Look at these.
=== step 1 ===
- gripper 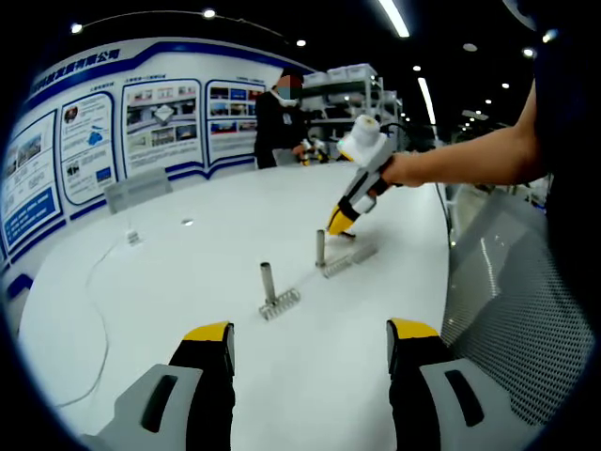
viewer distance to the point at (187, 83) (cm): 150
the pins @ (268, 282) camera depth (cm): 21
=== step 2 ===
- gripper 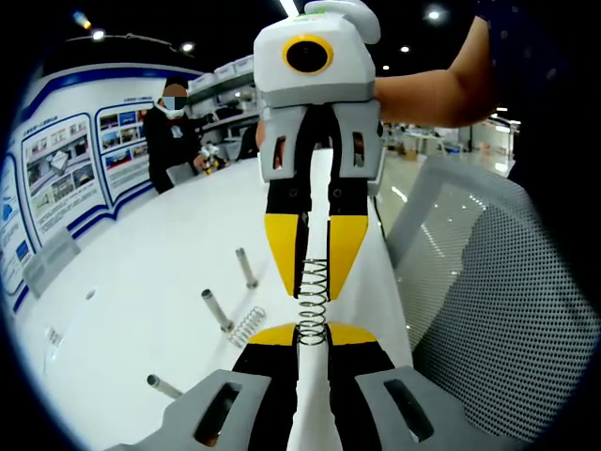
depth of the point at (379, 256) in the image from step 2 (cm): 28
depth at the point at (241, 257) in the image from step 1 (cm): 33
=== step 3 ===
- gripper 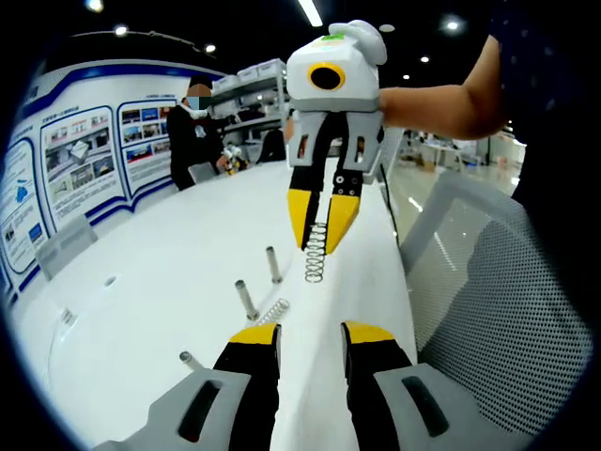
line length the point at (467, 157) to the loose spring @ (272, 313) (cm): 586
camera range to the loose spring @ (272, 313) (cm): 23
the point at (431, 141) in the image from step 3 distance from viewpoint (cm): 446
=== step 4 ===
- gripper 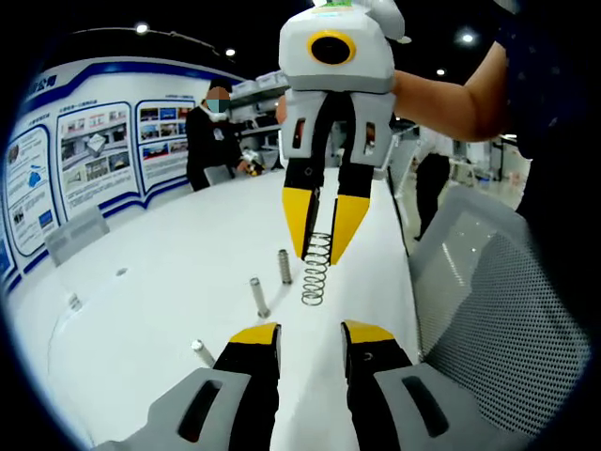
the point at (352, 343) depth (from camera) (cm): 8
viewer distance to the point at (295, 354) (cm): 19
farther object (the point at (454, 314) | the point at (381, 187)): point at (381, 187)
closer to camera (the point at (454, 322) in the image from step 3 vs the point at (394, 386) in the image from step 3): point at (394, 386) in the image from step 3
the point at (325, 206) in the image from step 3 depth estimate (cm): 55
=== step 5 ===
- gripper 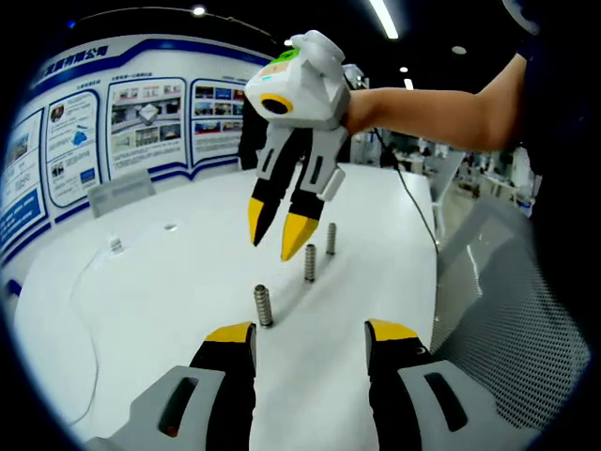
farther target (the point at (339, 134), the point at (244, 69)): point at (244, 69)
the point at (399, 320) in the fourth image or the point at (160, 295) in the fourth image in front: point at (399, 320) in the fourth image
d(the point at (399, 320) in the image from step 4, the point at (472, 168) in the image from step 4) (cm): 582
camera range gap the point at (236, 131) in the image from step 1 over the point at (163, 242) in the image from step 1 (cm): 193
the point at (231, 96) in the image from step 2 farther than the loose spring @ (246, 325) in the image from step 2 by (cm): 227
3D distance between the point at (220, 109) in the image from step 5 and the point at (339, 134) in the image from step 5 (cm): 269
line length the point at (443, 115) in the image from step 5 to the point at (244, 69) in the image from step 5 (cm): 305
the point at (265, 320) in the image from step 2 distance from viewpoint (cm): 21
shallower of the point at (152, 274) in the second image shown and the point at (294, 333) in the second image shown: point at (294, 333) in the second image shown
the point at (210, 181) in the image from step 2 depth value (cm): 98
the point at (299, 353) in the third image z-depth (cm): 18
